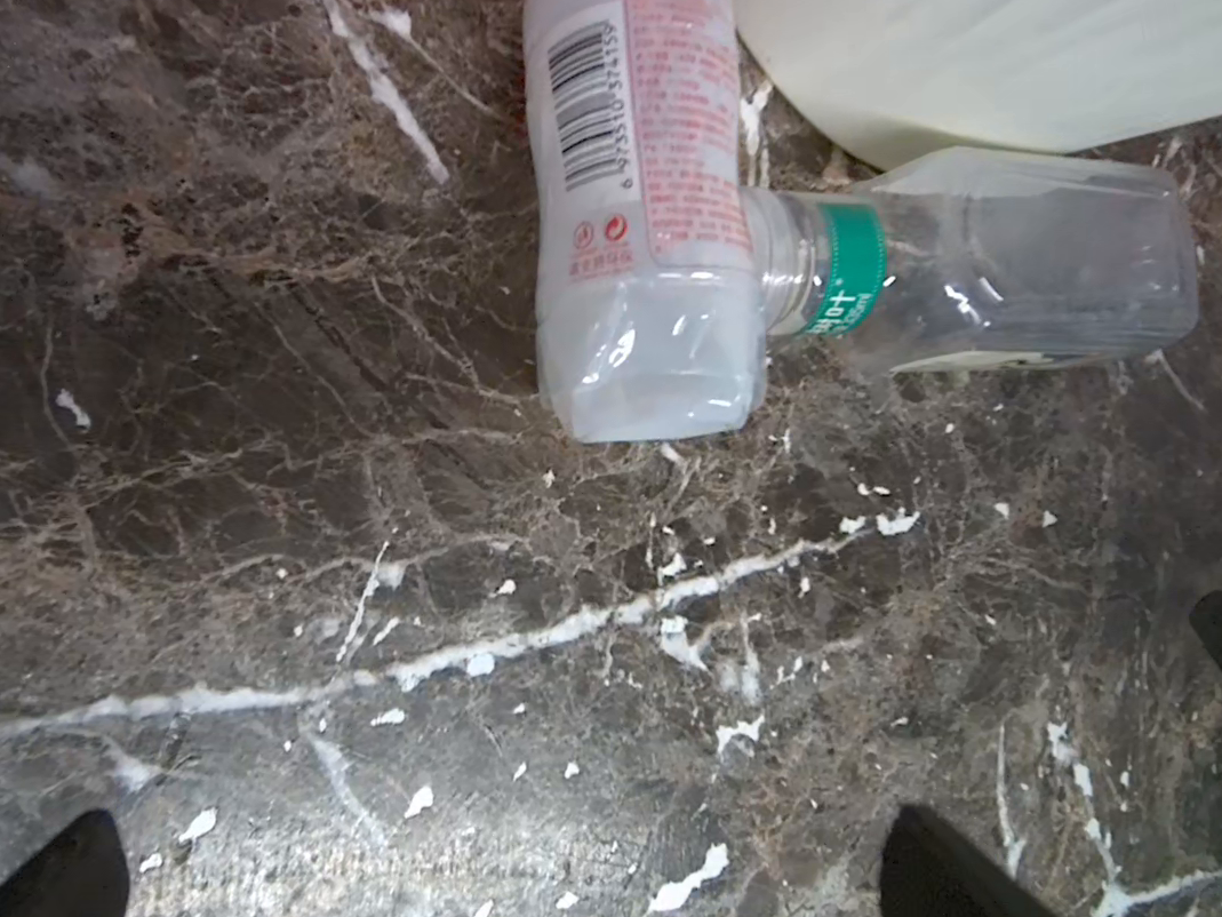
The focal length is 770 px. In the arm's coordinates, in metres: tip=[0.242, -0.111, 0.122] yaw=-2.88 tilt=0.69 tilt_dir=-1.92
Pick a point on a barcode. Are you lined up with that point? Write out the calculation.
Barcode: pixel (590, 103)
Where the gripper would land if lowered straight down: (316, 662)
Error right in the picture ≈ 0.052 m
Error up in the picture ≈ 0.124 m
Picture right, in the arm's axes = (cos(yaw), sin(yaw)) = (cos(-2.88), sin(-2.88)) = (-0.966, -0.259)
Picture up, in the arm's axes = (-sin(yaw), cos(yaw)) = (0.259, -0.966)
Move = error right · picture right + error up · picture up = 0.052 · (-0.966, -0.259) + 0.124 · (0.259, -0.966) = (-0.018, -0.133) m
Goal = tip + move = (0.242, -0.111) + (-0.018, -0.133) = (0.224, -0.244) m
Length of the move = √((-0.018)² + (-0.133)²) = 0.134 m
Lined up (within 0.02 m)? 0.134 ≥ 0.02, so no
